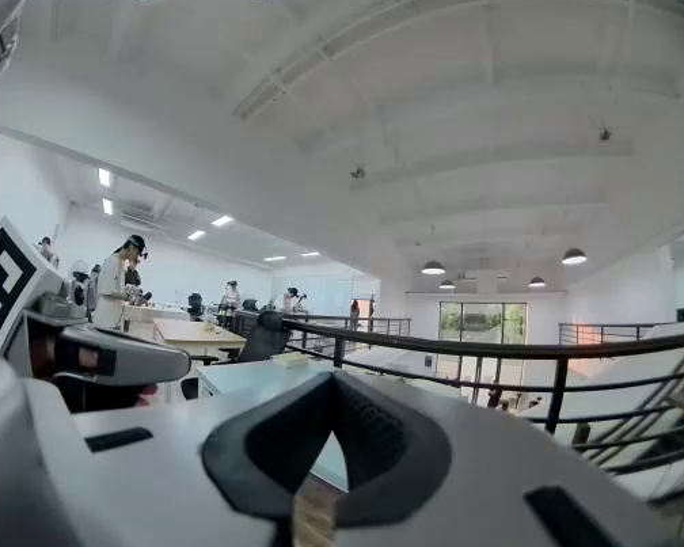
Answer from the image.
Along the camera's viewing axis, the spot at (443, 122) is 7.4 feet out.
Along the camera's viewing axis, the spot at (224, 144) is 6.5 feet out.
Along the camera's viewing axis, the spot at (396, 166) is 10.8 feet out.
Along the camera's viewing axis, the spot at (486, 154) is 8.4 feet out.
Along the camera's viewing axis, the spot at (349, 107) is 7.1 feet out.
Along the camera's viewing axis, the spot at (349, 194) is 13.5 feet out.
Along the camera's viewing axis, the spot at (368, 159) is 10.5 feet out.
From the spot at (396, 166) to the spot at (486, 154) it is 4.9 feet.
